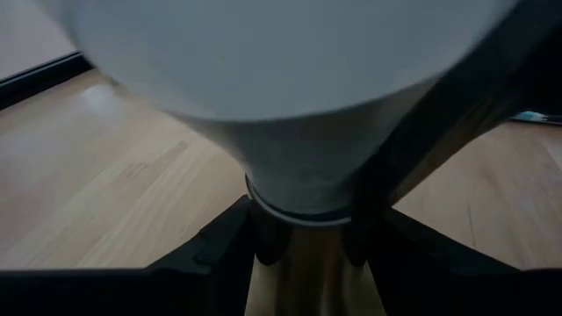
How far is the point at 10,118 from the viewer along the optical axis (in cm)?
25.8

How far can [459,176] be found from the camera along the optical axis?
181 millimetres

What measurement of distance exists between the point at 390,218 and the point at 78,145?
0.237 m

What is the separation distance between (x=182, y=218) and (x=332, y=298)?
9.2cm

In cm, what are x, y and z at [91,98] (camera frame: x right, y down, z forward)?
(-19.4, -6.2, 28.5)

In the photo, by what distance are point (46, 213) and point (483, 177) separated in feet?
0.883

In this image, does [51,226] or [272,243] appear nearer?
[272,243]

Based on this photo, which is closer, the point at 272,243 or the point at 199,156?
the point at 272,243

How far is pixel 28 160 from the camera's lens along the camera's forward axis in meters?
0.208

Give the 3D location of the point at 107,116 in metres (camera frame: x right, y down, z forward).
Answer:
(-0.159, -0.040, 0.255)

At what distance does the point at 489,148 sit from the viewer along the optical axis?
0.203 metres

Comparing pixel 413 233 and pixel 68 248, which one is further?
pixel 68 248

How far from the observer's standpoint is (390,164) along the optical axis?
5.6cm

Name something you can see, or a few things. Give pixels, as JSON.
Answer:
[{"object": "brassy sleeve", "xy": [306, 262]}]

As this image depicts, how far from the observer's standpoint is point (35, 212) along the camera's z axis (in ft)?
0.547

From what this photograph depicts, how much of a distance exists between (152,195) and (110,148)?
7.2 cm

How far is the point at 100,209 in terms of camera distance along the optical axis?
0.551 feet

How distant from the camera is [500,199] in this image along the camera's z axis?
16.5cm
